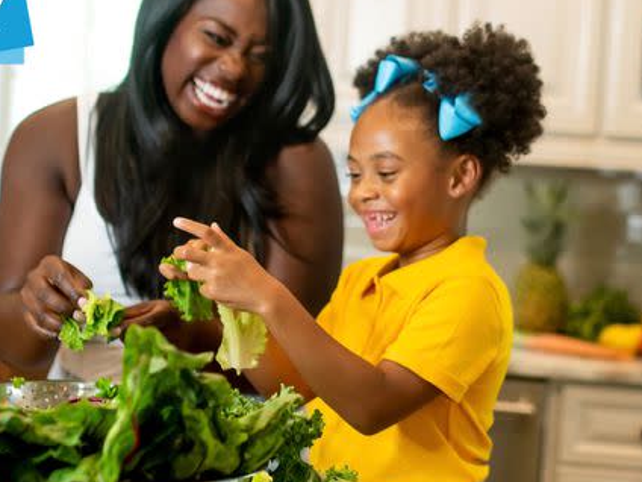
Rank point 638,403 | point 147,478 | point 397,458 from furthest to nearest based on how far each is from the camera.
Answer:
point 638,403
point 397,458
point 147,478

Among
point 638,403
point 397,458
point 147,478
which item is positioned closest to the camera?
point 147,478

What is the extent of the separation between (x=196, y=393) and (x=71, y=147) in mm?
1074

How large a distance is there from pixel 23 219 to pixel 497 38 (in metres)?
0.75

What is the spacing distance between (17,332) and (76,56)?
90cm

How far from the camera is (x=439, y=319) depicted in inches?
57.6

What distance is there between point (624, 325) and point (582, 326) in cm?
9

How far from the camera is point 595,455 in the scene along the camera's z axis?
235 cm

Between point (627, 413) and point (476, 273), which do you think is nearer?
point (476, 273)

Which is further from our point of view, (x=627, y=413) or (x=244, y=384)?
(x=627, y=413)

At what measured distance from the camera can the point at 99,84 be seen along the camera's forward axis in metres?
2.46

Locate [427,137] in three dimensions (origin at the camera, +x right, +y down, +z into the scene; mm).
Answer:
(139, -135, 1592)

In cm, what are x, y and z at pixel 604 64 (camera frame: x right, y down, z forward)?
(60, -38, 259)

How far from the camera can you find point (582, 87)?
2.57 metres

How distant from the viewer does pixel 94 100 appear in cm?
189

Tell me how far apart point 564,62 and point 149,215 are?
1.12 metres

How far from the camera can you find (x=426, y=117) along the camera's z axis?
160 cm

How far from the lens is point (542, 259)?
2.70m

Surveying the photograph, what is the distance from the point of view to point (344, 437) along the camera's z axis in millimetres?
1521

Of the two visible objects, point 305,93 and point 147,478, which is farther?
point 305,93

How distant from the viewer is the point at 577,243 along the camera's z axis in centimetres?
287

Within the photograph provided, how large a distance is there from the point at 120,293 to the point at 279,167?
31 cm

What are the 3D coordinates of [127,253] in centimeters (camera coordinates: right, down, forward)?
(-29, 2, 182)
